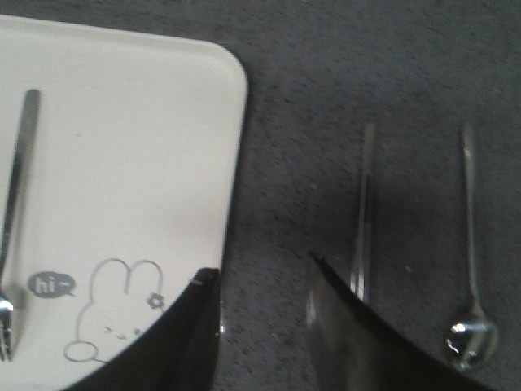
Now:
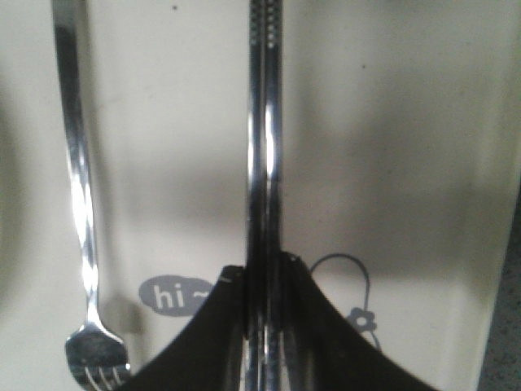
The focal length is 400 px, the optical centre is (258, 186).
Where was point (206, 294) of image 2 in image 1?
[67, 284]
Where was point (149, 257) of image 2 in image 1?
[38, 259]
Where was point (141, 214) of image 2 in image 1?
[39, 233]
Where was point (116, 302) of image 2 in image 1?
[12, 287]
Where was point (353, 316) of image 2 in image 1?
[151, 298]
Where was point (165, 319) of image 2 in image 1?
[40, 300]
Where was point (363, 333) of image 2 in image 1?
[155, 309]
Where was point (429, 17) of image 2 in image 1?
[191, 149]
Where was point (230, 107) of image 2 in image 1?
[97, 180]
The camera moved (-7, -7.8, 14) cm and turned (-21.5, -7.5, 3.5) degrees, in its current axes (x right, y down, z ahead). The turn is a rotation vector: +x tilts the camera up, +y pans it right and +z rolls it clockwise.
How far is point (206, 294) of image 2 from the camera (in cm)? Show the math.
Match in image 1: (67, 284)
Lens distortion: small
Without the rotation = (67, 284) rotated by (21.5, 7.5, -3.5) degrees = (133, 140)
Shift in y = 140 − 294 = -154 px
Pixels from centre = 140 − 186 = -46 px
Depth = (focal length × move down − pixels from centre × move ahead) ÷ shift = (400 × (-7.8) − (-46) × 14) ÷ (-154) = (-3120 − (-644)) ÷ (-154) = -2476 ÷ (-154) = 16.1 cm
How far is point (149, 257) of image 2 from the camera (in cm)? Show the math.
Match in image 1: (38, 259)
Lens distortion: small
Without the rotation = (38, 259) rotated by (21.5, 7.5, -3.5) degrees = (103, 118)
Shift in y = 118 − 257 = -139 px
Pixels from centre = 118 − 186 = -68 px
Depth = (focal length × move down − pixels from centre × move ahead) ÷ shift = (400 × (-7.8) − (-68) × 14) ÷ (-139) = (-3120 − (-952)) ÷ (-139) = -2168 ÷ (-139) = 15.6 cm
